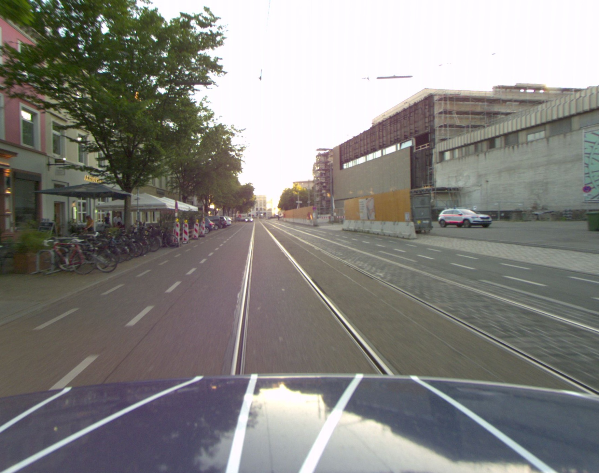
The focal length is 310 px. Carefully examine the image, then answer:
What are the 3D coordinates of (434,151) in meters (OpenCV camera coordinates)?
(19.72, -12.88, 49.62)

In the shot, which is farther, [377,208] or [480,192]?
[480,192]

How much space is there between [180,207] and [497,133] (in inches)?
1520

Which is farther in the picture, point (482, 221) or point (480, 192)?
point (480, 192)

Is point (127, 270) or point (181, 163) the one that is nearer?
point (127, 270)

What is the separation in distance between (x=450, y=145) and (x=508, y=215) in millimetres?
14061

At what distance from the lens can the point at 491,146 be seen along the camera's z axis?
41703 millimetres

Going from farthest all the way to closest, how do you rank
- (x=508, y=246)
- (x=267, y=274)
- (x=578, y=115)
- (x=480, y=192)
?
1. (x=480, y=192)
2. (x=578, y=115)
3. (x=508, y=246)
4. (x=267, y=274)

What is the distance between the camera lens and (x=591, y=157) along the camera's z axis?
31.9 m

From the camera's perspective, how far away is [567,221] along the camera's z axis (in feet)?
96.7

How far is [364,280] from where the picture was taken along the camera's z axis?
8.22 m

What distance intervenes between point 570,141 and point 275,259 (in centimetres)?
3537

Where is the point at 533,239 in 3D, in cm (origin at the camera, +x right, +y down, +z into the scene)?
(1123, 6, 1724)

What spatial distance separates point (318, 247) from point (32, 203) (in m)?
14.3

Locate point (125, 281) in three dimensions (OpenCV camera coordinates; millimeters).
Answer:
(-4863, 1259, 8064)

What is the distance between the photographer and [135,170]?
13.7m

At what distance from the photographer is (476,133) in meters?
42.9

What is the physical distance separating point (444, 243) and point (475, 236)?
3836 mm

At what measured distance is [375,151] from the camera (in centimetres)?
6590

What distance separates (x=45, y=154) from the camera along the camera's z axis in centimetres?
1391

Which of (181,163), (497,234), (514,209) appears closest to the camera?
(497,234)

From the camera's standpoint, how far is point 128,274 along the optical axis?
9.15 m

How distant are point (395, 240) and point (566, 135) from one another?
2628 centimetres
